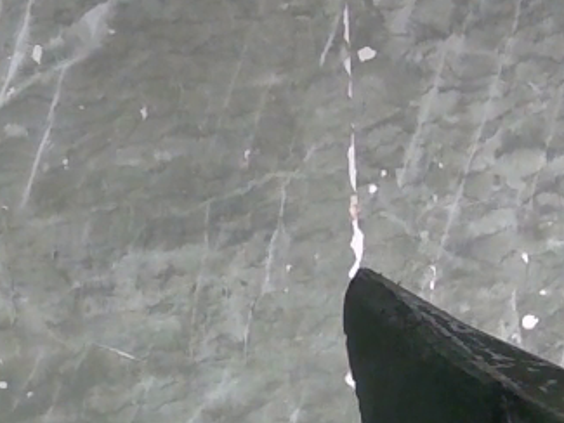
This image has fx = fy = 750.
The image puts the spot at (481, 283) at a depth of 14 inches.
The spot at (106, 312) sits 11 inches from the camera.
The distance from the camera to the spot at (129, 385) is 11 inches.
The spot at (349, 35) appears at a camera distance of 13 inches.
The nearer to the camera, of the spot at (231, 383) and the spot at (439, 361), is the spot at (439, 361).
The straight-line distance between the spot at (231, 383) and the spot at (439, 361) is 8 inches.
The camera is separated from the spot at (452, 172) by 14 inches.
